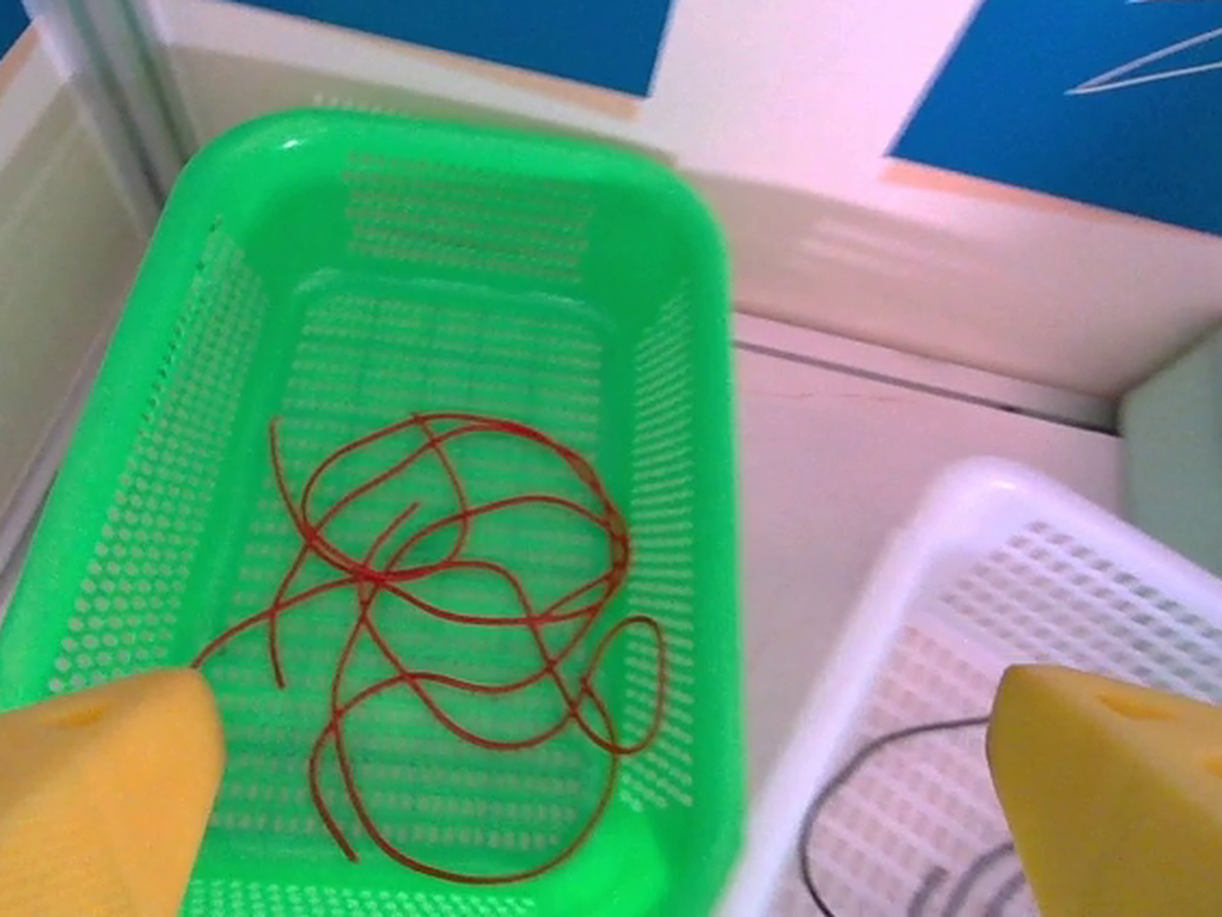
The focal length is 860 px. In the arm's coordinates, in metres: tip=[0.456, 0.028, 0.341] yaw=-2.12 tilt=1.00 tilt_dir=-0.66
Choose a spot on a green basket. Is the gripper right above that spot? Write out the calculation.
Green basket: at (700, 289)
Where the gripper would land: (482, 856)
Offset right in the picture ≈ 0.087 m
Offset up in the picture ≈ 0.239 m
Picture right, in the arm's axes = (cos(yaw), sin(yaw)) = (cos(-2.12), sin(-2.12)) = (-0.522, -0.853)
Picture up, in the arm's axes = (-sin(yaw), cos(yaw)) = (0.853, -0.522)
Move = offset right · picture right + offset up · picture up = 0.087 · (-0.522, -0.853) + 0.239 · (0.853, -0.522) = (0.158, -0.199) m
Goal = tip + move = (0.456, 0.028) + (0.158, -0.199) = (0.614, -0.171) m
Distance to move = √(0.158² + (-0.199)²) = 0.254 m
Lined up (within 0.02 m)? 0.254 ≥ 0.02, so no
